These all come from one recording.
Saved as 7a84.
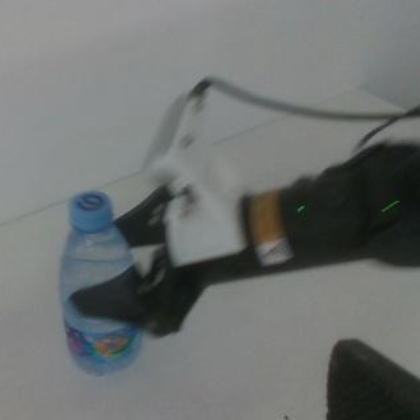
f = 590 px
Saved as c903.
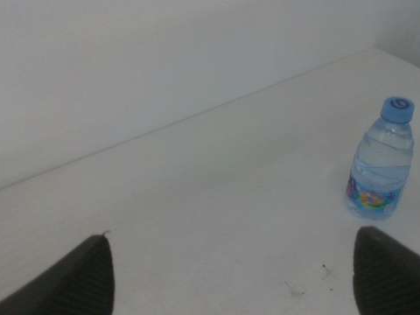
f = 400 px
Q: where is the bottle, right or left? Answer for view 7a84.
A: left
